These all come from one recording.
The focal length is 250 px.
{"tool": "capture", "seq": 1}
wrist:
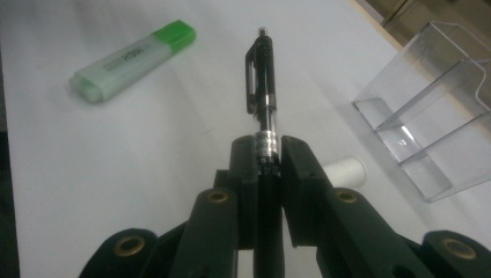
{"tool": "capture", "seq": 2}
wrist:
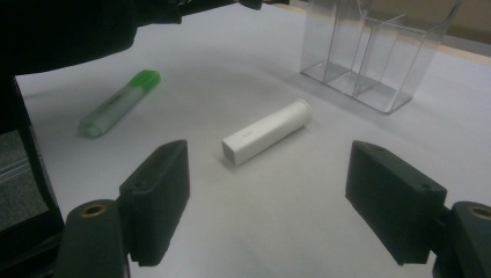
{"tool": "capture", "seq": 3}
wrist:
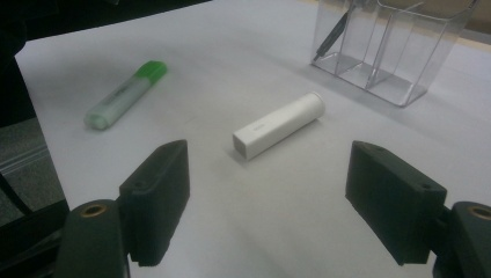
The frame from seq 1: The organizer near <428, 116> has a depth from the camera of 218 mm.
